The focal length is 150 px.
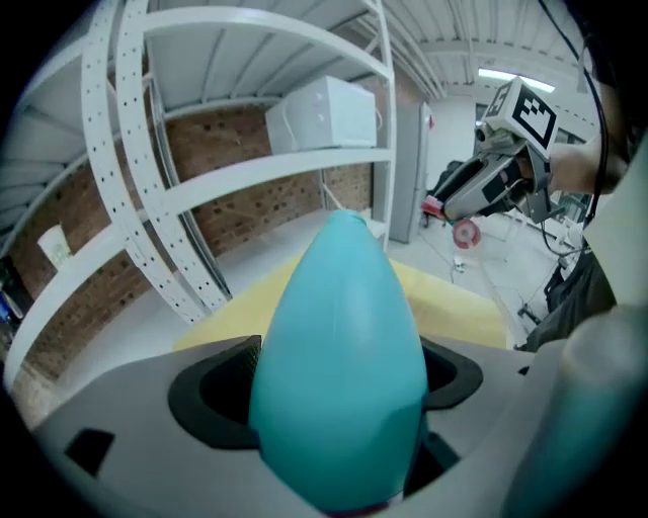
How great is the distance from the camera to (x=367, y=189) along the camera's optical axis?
1.762 meters

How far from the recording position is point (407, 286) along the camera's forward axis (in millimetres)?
348

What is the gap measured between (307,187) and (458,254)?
1919 millimetres

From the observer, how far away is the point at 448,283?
337 millimetres

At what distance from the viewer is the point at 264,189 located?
92.9 centimetres

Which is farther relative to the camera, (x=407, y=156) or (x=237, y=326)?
(x=407, y=156)

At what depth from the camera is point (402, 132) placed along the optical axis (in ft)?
3.785

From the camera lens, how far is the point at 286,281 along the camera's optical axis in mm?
404

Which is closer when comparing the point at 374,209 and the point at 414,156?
the point at 414,156

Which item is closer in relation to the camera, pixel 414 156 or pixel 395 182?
pixel 414 156

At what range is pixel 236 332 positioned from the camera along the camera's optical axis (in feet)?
0.955

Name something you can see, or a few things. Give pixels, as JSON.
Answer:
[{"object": "bottle", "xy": [339, 363]}]

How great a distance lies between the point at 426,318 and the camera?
277 mm

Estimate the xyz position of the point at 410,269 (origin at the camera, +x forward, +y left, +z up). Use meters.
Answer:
(0.392, -0.221, -0.028)

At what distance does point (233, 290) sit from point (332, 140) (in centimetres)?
68.5

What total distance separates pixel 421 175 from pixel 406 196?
0.274m

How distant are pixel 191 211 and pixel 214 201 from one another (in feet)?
0.455

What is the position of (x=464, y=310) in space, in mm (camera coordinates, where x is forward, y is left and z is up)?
(272, -303, -115)
